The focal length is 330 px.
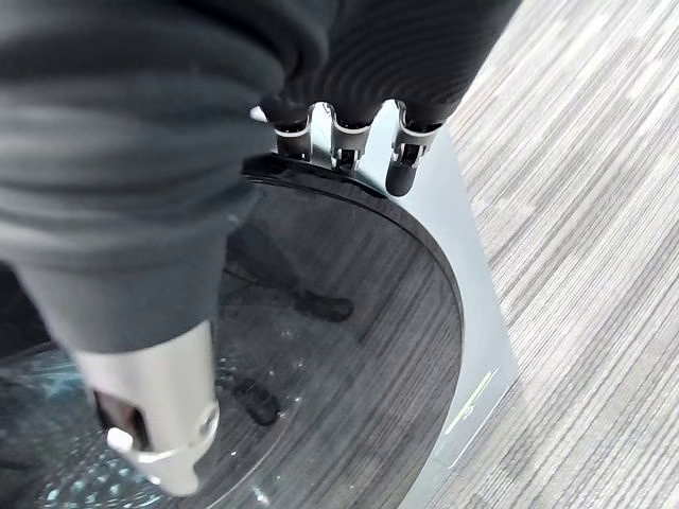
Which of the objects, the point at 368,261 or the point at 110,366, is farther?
the point at 368,261

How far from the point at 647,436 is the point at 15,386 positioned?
2.113 feet

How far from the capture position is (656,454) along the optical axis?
1.352 feet

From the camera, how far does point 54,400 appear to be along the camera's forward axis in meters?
0.149

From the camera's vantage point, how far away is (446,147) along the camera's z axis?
241 mm

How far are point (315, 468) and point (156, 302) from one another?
278 millimetres

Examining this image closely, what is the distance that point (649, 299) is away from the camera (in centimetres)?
50.0

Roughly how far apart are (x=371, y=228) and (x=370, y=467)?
260mm

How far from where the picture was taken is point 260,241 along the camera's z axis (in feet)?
0.503

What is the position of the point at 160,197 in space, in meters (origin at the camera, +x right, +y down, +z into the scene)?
(-0.024, -0.011, 0.051)

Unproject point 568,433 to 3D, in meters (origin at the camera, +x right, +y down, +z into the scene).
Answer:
(0.346, 0.229, 0.468)

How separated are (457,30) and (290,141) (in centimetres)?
7.6

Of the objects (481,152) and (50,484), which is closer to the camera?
(50,484)

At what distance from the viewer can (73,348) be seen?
6.4cm

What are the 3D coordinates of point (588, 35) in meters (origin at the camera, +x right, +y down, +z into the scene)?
(0.681, -0.601, 0.839)

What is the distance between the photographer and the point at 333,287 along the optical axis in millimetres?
195

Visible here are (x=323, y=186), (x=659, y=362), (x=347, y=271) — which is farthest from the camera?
(x=659, y=362)

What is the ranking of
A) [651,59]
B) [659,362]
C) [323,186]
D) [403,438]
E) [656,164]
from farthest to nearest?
[651,59] > [656,164] > [659,362] > [403,438] > [323,186]

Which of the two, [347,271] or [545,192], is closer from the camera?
[347,271]

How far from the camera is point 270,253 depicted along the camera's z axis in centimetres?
16.1

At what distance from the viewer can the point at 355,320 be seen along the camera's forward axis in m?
0.221

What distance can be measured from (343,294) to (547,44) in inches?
43.50

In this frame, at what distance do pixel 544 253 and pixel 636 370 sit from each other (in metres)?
0.230
